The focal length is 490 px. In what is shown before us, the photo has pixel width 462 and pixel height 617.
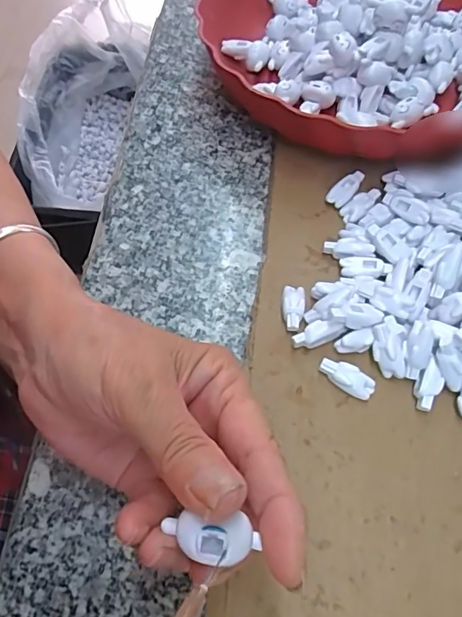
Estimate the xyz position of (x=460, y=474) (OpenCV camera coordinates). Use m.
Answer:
(0.107, 0.078, 0.251)

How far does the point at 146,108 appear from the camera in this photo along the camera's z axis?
1.193 feet

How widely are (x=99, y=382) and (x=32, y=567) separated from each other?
113mm

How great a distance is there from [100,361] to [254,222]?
175 mm

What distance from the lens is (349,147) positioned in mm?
314

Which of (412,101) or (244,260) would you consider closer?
(244,260)

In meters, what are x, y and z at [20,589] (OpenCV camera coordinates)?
(-0.096, 0.126, 0.216)

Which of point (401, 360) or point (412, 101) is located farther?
point (412, 101)

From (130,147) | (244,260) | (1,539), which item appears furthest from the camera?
(130,147)

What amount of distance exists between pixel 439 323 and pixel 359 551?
0.12 metres

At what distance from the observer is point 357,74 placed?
346mm

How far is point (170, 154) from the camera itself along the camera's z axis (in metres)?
0.34

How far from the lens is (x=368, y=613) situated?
8.71 inches

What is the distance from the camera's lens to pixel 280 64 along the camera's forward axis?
0.37 meters

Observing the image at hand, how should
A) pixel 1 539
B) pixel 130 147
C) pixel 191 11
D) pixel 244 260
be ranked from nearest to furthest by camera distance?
pixel 1 539
pixel 244 260
pixel 130 147
pixel 191 11

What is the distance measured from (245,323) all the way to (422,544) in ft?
0.44

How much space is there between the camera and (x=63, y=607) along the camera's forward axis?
0.705 feet

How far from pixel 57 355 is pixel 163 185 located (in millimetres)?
181

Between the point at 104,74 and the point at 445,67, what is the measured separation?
3.338 feet

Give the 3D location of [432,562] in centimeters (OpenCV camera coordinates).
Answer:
(8.8, 11.2, 23.3)

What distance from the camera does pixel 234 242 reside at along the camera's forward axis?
1.018 feet

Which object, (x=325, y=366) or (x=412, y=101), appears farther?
(x=412, y=101)

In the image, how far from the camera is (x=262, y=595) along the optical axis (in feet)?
0.72
